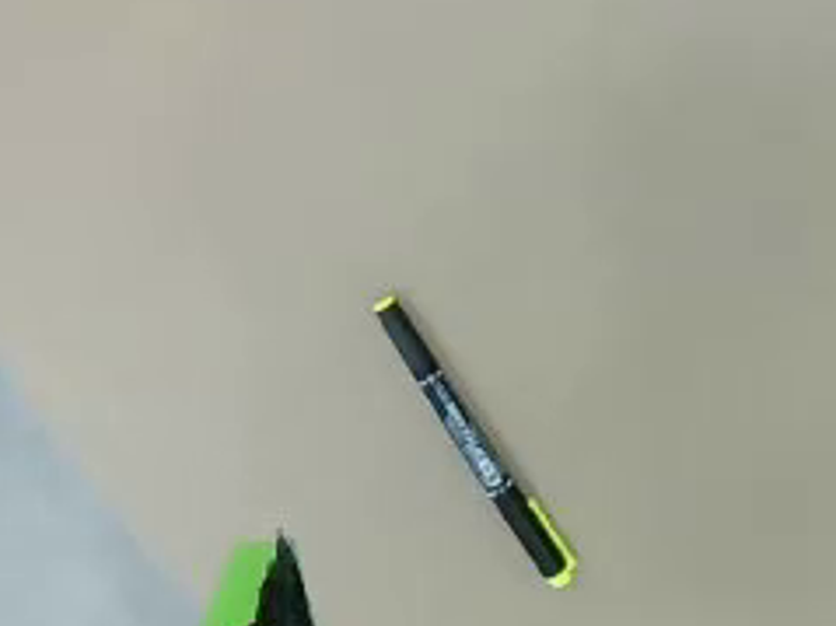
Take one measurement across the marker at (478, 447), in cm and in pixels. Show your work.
Physical size ≈ 13.4 cm
Edge pixels: (378, 301), (570, 582)
Size in the image = √((570 − 378)² + (582 − 301)²) = 340 px
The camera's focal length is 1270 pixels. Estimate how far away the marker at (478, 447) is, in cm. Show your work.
Depth = focal length × physical size ÷ size in the image = 1270 × 13.4 ÷ 340 = 50.1 cm
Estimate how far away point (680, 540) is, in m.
0.48
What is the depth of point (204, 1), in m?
0.46
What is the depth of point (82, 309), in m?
0.50
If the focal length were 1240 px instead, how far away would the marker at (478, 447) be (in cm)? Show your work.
Depth = focal length × physical size ÷ size in the image = 1240 × 13.4 ÷ 340 = 48.9 cm
